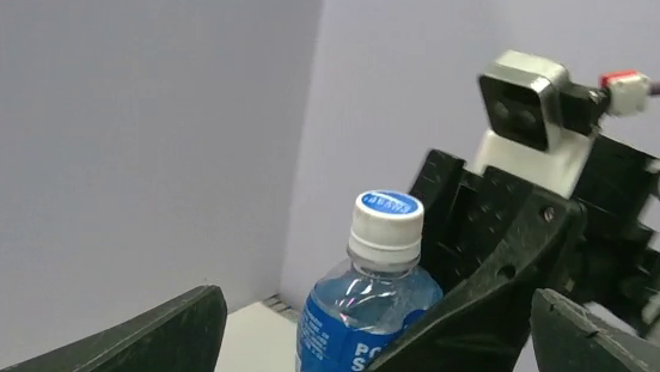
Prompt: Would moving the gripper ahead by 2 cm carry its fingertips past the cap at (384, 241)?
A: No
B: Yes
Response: A: No

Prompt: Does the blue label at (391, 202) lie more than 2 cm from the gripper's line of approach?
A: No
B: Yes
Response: B: Yes

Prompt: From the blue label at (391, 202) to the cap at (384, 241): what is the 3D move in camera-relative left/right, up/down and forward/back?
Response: Left: 0.3 cm, then down: 1.6 cm, then back: 0.8 cm.

